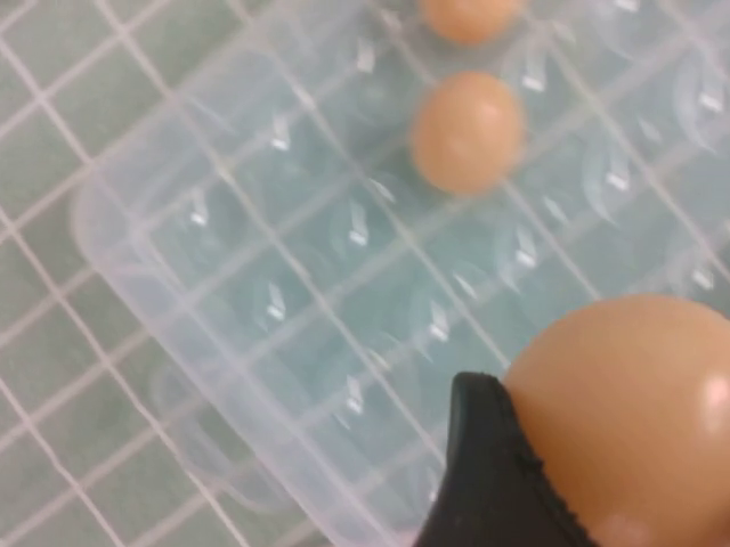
* **camera-to-egg at pixel (x=468, y=131) distance:** 10 in.
